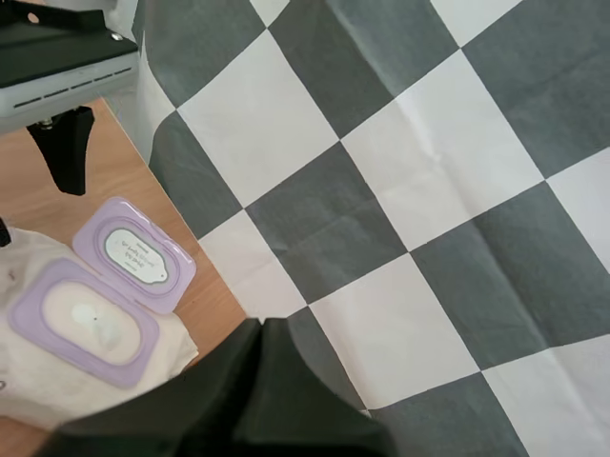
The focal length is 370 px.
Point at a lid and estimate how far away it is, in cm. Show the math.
Pixel: (130, 251)
Endpoints: (91, 217), (181, 297)
Apparent size = √((181 − 91)² + (297 − 217)²) = 120 px
Actual size ≈ 10.9 cm
Distance = focal length × actual size ÷ apparent size = 370 × 10.9 ÷ 120 = 33.6 cm
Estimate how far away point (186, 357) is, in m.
0.375
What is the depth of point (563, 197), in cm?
35.1
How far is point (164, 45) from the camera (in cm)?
46.4
